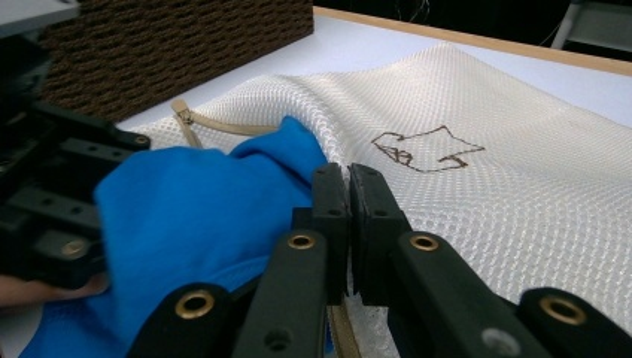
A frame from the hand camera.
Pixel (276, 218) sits 12.1 cm from the camera.
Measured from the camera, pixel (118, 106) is 32.4 cm away.
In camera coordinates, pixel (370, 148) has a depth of 22.2 cm.
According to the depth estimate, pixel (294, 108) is 17.5 cm from the camera.
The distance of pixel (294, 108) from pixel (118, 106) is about 24.2 cm.
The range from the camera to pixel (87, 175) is 15.1 cm.
